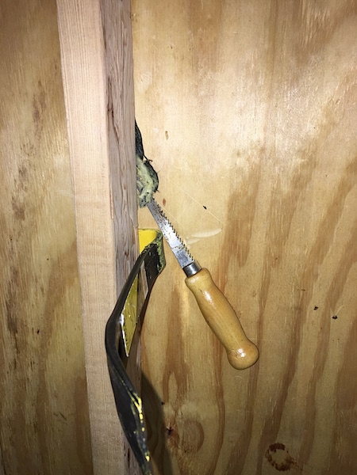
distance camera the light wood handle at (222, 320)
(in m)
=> 0.480 m
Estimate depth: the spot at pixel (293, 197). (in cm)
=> 48.0 cm
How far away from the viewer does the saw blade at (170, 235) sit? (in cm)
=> 48.4 cm
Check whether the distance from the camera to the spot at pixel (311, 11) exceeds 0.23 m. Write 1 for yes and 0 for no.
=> 1
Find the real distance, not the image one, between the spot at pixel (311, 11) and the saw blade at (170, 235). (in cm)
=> 26.8 cm
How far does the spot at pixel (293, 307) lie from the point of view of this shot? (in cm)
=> 51.3 cm
